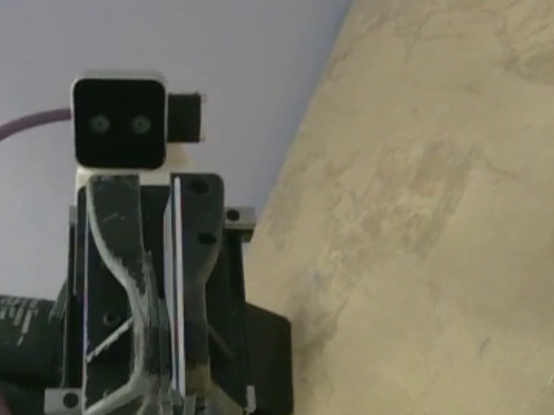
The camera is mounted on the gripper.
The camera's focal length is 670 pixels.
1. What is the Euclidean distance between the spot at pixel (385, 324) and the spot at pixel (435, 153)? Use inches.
Roughly 5.1 in.
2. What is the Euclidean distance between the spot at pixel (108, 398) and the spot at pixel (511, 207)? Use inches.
Roughly 10.6 in.
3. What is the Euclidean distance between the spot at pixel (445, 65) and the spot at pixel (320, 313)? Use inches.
Roughly 8.6 in.
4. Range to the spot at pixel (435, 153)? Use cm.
Roughly 50.2 cm.
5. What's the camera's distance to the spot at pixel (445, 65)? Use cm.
Roughly 54.4 cm.
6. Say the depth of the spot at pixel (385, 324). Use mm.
Roughly 465 mm.
